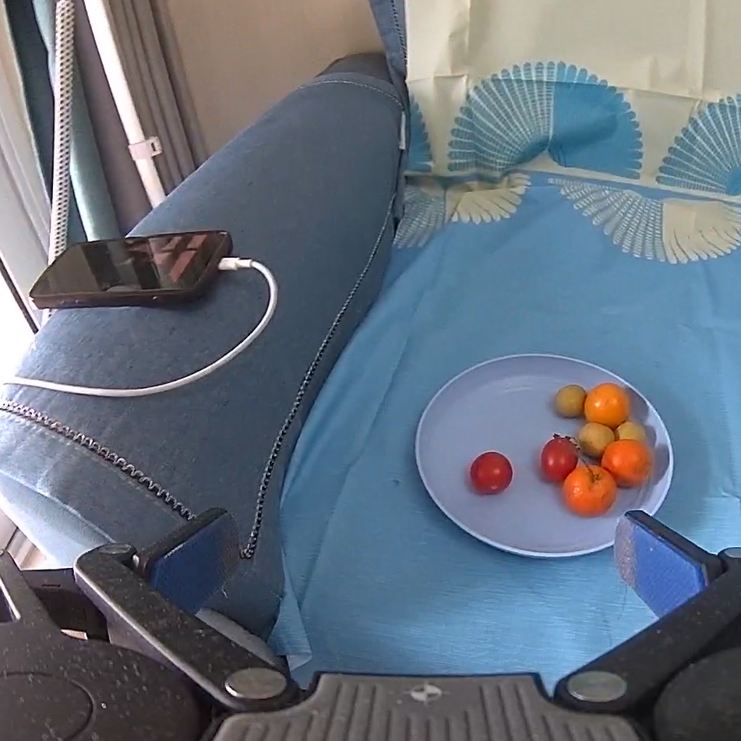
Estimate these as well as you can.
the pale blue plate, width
0.197 m

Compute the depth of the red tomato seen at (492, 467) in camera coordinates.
0.414 m

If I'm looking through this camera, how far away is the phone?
0.374 m

